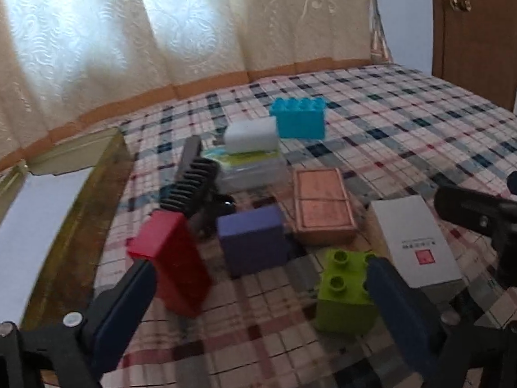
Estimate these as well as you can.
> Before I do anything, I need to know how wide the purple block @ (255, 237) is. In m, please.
Best guess: 0.041 m.
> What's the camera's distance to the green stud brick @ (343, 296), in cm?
Roughly 11.9 cm from the viewpoint.
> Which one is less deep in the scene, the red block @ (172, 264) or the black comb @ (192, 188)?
It's the red block.
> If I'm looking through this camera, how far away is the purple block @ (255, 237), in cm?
Maybe 16.2 cm.
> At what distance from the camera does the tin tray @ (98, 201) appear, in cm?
21.7 cm.
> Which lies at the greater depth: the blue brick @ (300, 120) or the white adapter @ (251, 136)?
The blue brick.
